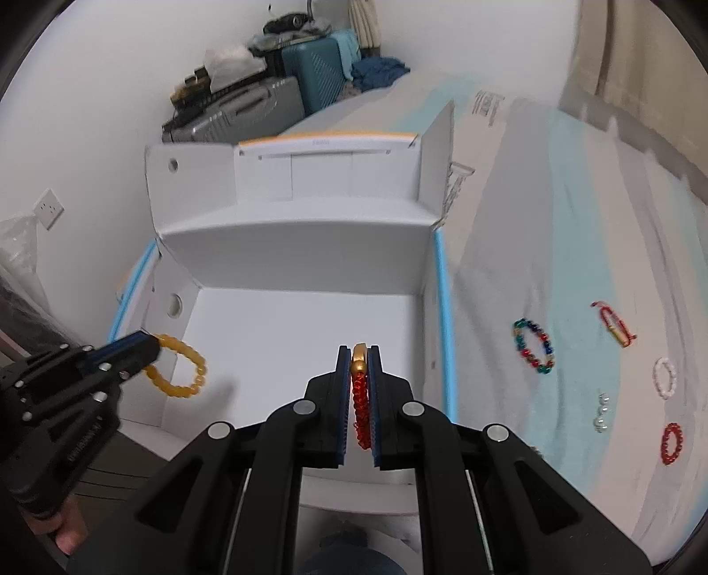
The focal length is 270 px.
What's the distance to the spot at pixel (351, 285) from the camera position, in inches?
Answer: approximately 13.0 in
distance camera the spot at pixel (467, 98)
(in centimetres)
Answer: approximately 74.3 cm
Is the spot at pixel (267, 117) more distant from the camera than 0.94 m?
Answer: no
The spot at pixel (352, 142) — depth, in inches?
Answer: approximately 16.5 in
